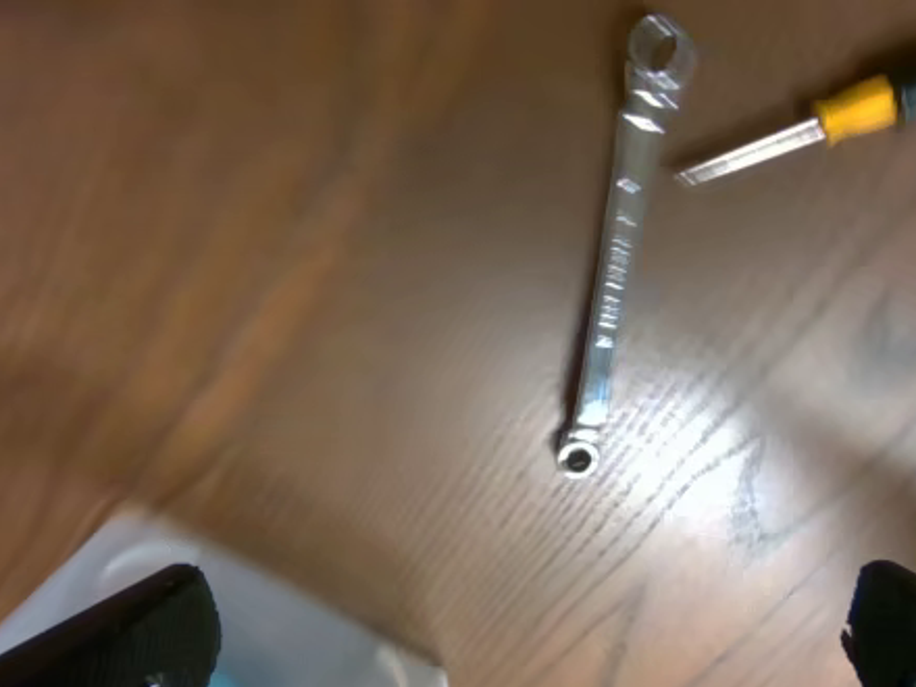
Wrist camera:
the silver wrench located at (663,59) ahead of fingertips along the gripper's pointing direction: 7.0 inches
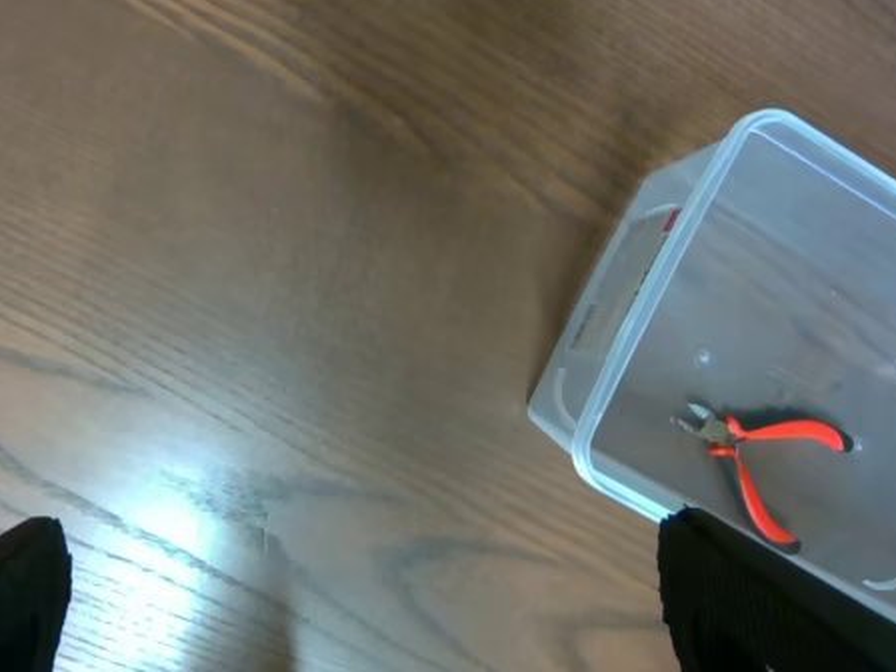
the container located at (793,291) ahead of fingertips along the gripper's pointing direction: 11.2 inches
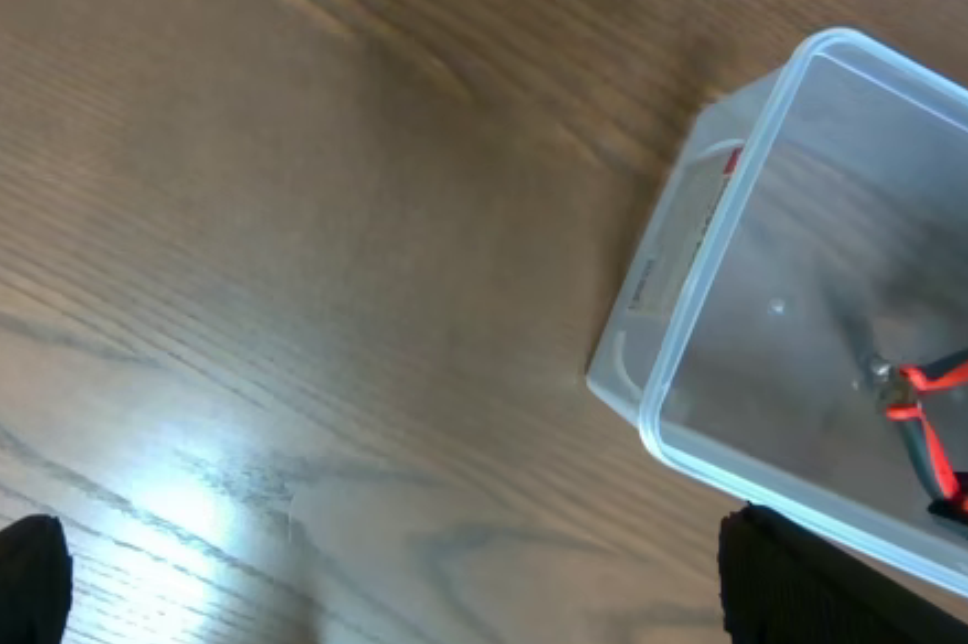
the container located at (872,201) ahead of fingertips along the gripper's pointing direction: 11.6 inches
